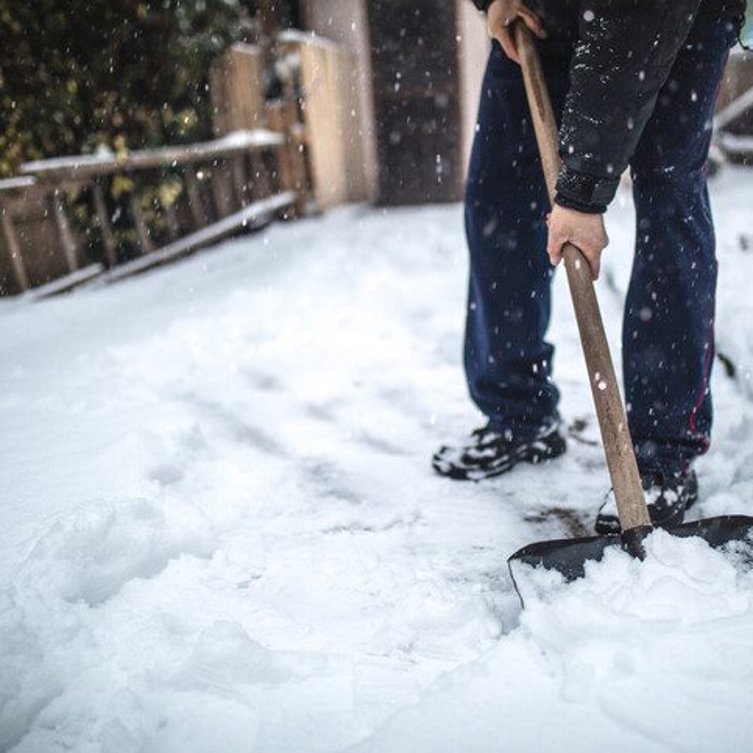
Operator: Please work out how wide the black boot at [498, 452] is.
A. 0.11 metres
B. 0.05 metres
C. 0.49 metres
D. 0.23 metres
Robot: A
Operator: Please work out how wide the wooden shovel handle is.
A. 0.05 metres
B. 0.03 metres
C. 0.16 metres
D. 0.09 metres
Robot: B
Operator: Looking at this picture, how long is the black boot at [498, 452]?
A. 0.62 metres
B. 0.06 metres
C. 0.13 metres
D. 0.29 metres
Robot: D
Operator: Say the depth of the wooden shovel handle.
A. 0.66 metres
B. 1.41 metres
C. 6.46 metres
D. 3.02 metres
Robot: B
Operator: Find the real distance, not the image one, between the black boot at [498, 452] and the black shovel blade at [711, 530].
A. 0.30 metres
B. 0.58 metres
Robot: B
